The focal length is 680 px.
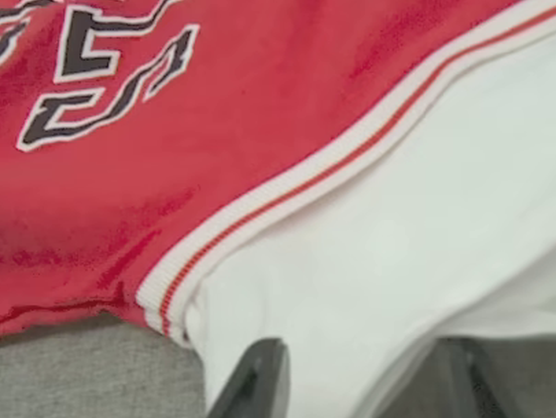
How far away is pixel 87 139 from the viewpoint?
0.227m

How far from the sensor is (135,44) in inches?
9.89

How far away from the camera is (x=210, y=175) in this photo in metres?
0.188

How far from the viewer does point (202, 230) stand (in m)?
0.173

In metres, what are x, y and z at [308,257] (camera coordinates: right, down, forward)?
(0.007, 0.011, 0.156)

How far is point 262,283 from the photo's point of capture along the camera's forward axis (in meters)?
0.157

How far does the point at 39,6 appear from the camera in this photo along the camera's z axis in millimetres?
274

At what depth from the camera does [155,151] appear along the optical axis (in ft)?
0.677

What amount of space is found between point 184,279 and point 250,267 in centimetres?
1.7

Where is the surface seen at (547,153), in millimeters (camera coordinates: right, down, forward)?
(54, -11, 135)

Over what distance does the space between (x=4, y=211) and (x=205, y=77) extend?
0.240ft

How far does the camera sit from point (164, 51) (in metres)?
0.240

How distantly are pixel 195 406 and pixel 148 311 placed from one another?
3.0cm

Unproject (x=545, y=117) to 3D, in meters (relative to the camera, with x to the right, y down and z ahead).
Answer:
(0.057, -0.019, 0.143)

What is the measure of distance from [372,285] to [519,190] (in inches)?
1.37

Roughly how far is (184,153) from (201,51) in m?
0.045

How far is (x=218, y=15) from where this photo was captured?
0.235 meters

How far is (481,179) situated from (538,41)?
3.8 centimetres
